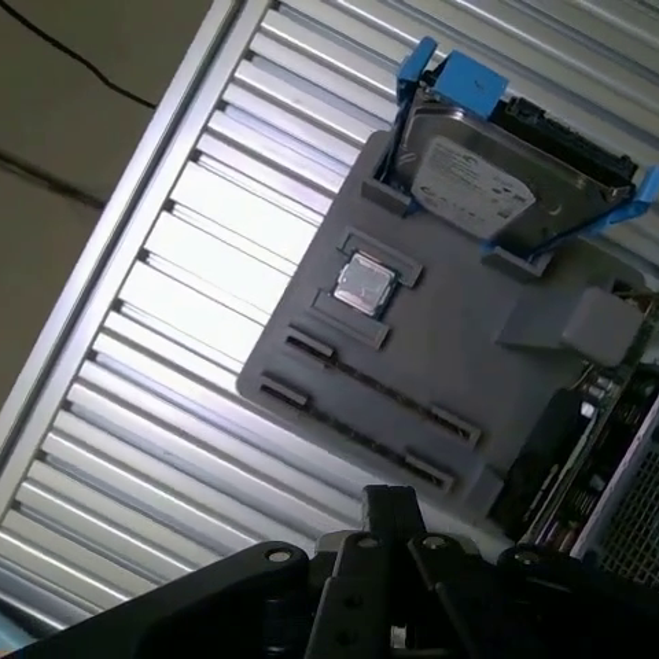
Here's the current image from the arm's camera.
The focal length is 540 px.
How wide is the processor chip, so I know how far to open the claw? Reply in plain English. roughly 0.033 m
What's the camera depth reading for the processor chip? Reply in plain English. 0.358 m, roughly.
